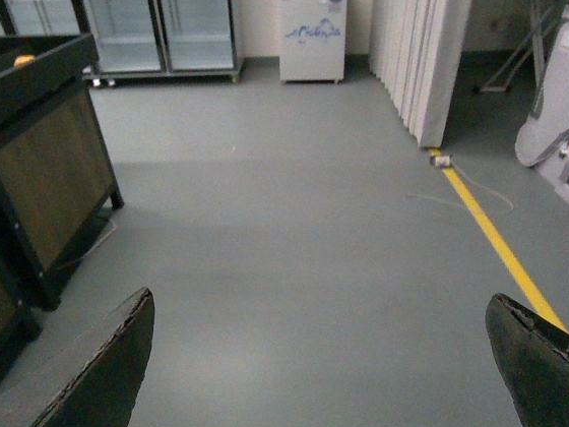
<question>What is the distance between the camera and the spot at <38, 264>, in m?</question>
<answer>1.126</answer>
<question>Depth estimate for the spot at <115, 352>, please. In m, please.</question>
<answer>0.079</answer>
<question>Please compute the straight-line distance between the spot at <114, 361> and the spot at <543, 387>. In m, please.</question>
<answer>0.086</answer>
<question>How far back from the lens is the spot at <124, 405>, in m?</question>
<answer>0.085</answer>
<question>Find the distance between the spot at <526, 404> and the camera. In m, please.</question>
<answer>0.085</answer>
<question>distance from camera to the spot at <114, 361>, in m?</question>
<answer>0.079</answer>
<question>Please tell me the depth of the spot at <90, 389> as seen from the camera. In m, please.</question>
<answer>0.072</answer>
